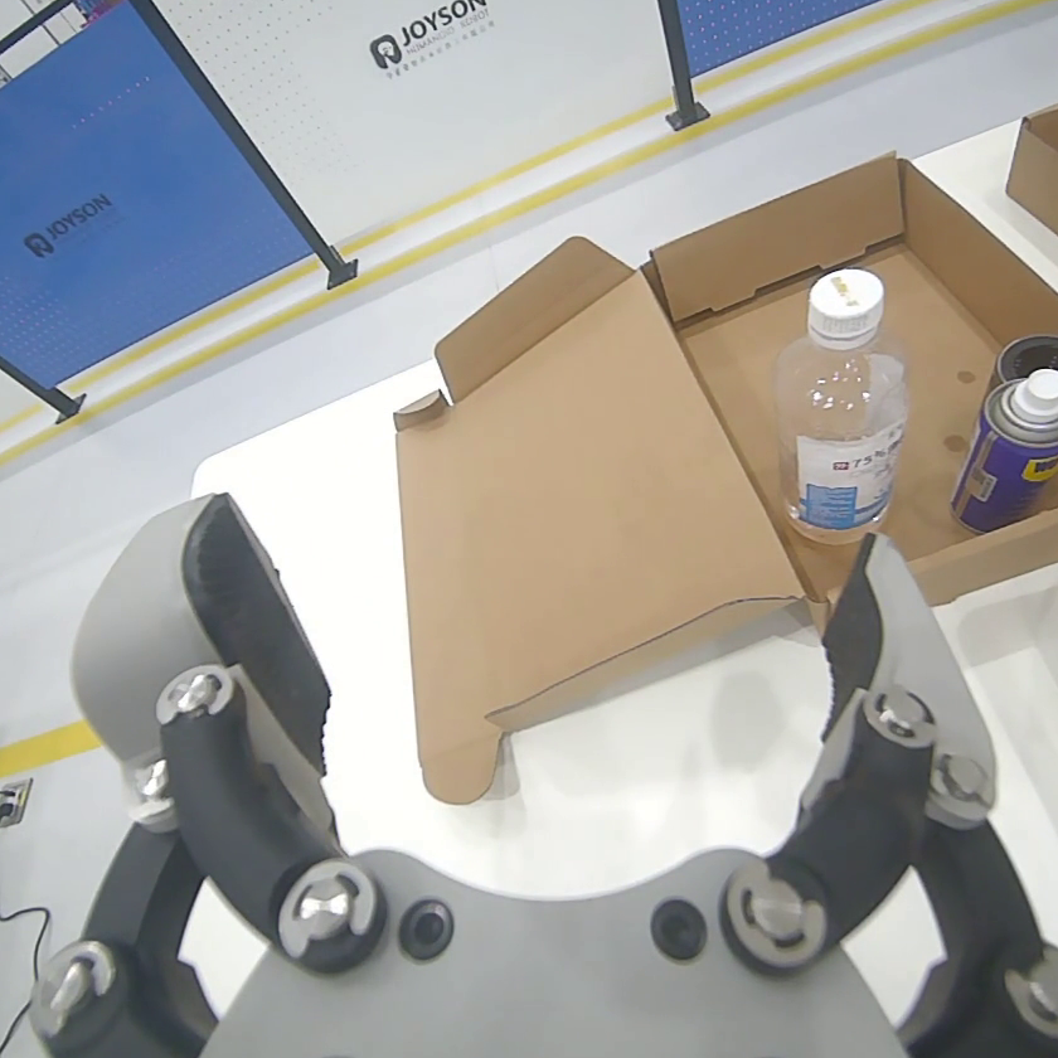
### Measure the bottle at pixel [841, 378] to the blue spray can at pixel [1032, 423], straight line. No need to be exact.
Roughly 0.10 meters.

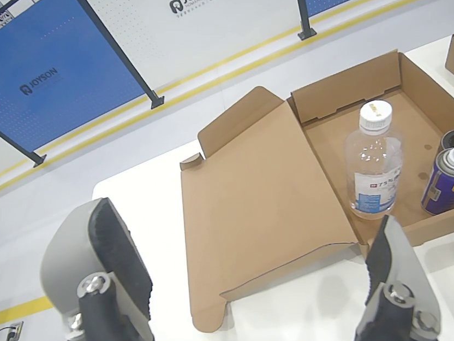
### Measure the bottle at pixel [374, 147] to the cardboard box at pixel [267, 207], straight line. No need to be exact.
Roughly 0.18 meters.

